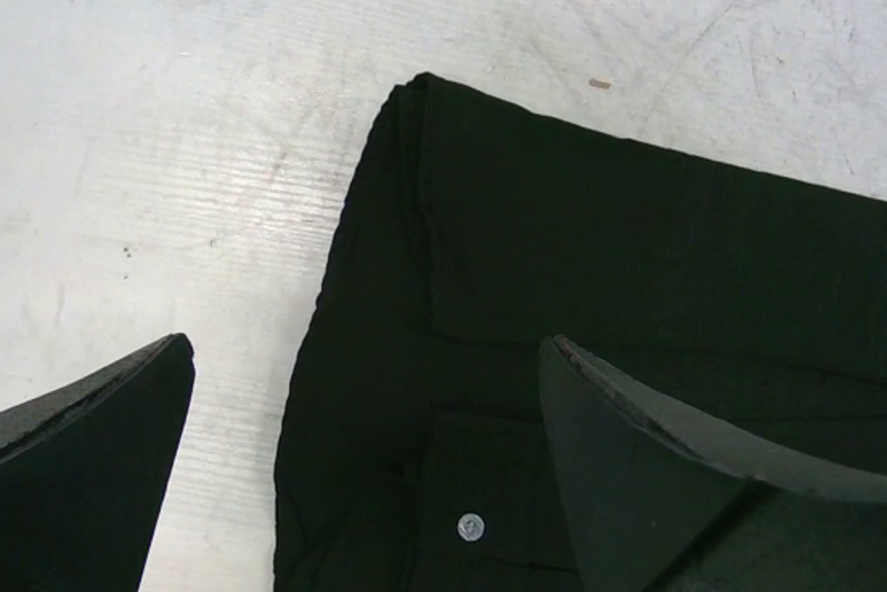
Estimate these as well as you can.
In this picture, how far from the camera is the small pale round button at column 473, row 526?
Answer: around 279 mm
How far is the small pale round button at column 473, row 526 displaced sideways from the gripper fingers?
Answer: 42 mm to the right
Under 84 mm from my fingertips to the black cloth at column 500, row 229?
Answer: no
